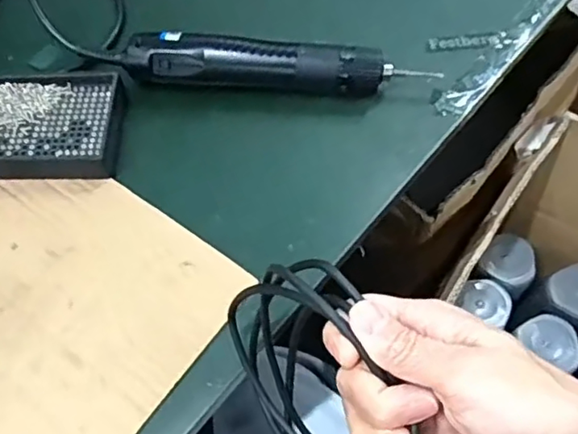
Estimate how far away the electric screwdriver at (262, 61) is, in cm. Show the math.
Edge pixels: (121, 54), (439, 77)
Actual size parallel to the image plane ≈ 24.9 cm
Apparent size = √((439 - 121)² + (77 - 54)²) = 319 px
Focal length ≈ 590 px
Distance from the camera = focal length · actual size / apparent size = 590 · 24.9 / 319 = 46.1 cm
